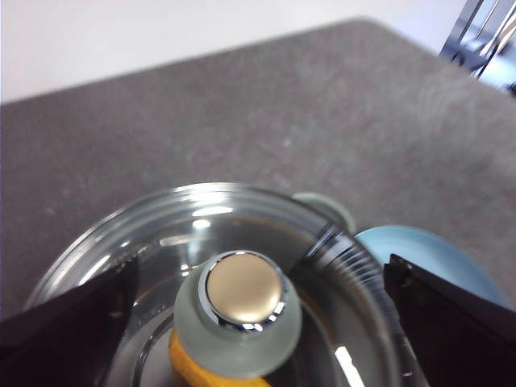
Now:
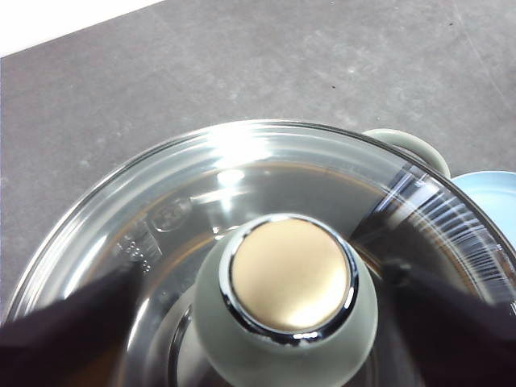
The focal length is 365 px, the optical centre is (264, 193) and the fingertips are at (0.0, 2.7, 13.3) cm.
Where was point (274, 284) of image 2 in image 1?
[235, 294]
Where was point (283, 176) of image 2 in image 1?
[235, 226]
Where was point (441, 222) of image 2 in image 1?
[354, 268]
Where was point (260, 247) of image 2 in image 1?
[227, 270]
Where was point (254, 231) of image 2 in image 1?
[223, 260]
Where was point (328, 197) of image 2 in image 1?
[269, 243]
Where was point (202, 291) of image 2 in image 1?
[182, 303]
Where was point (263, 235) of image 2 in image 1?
[228, 262]
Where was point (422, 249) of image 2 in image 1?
[342, 288]
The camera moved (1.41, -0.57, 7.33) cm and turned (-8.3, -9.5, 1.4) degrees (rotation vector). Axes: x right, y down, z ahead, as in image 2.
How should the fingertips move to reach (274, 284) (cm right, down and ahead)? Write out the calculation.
In image 1: (235, 294)
Lens distortion: small
With the camera's turn undone = (235, 294) rotated by (8.3, 9.5, -1.4) degrees = (297, 239)
Shift in y = 239 − 284 = -45 px
Pixels from centre = 239 − 193 = 46 px
Depth = (focal length × move down − pixels from centre × move ahead) / shift = (365 × (-0.57) − 46 × 7.33) / (-45) = (-208.05 − 337.18) / (-45) = -545.23 / (-45) = 12.1 cm
Right of the camera = (x − centre x) × depth / focal length = (274 − 264) × 12.1 / 365 = 0.3 cm
Down from the camera = (y − centre y) × depth / focal length = (284 − 193) × 12.1 / 365 = 3.0 cm
From the fingertips = (right, down, depth) − fingertips = (0.3, 3.0, 12.1) − (0.0, 2.7, 13.3) = (0.3, 0.3, -1.2) cm
Between the fingers? yes
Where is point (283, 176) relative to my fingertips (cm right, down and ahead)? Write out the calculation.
In image 1: (235, 226)
Lens distortion: small
With the camera's turn undone = (235, 226) rotated by (8.3, 9.5, -1.4) degrees = (296, 173)
Shift in x = 296 − 283 = 13 px
Pixels from centre = 296 − 264 = 32 px
Depth = (focal length × move right − pixels from centre × move ahead) / shift = (365 × 1.41 − 32 × 7.33) / 13 = (514.65 − 234.56) / 13 = 280.09 / 13 = 21.5 cm
Right of the camera = (x − centre x) × depth / focal length = (283 − 264) × 21.5 / 365 = 1.1 cm
Down from the camera = (y − centre y) × depth / focal length = (176 − 193) × 21.5 / 365 = -1.0 cm
From the fingertips = (right, down, depth) − fingertips = (1.1, -1.0, 21.5) − (0.0, 2.7, 13.3) = (1.1, -3.7, 8.2) cm
Between the fingers? no
